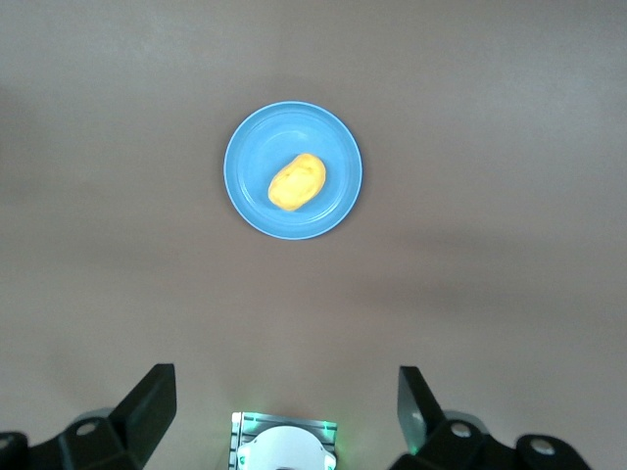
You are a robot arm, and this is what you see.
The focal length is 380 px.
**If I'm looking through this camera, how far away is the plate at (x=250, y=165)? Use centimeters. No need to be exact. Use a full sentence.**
The z-distance from the camera to the plate at (x=250, y=165) is 56 cm.

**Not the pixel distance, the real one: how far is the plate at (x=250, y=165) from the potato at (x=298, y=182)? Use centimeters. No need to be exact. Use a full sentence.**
The plate at (x=250, y=165) and the potato at (x=298, y=182) are 9 cm apart.

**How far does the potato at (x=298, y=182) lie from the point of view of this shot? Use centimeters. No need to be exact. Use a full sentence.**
The camera is separated from the potato at (x=298, y=182) by 52 cm.

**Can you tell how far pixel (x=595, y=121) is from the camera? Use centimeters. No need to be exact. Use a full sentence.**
The photo places pixel (x=595, y=121) at a depth of 54 cm.

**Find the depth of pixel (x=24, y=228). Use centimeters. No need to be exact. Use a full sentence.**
Pixel (x=24, y=228) has a depth from the camera of 60 cm.

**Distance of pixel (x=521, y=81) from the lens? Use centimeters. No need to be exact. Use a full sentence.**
The camera is separated from pixel (x=521, y=81) by 53 cm.

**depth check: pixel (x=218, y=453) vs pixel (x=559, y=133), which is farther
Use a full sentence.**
Looking at pixel (x=218, y=453) and pixel (x=559, y=133), the one further back is pixel (x=218, y=453).

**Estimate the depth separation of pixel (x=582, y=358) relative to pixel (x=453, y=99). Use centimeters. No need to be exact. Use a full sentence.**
From the viewpoint, pixel (x=582, y=358) is farther than pixel (x=453, y=99) by approximately 11 cm.

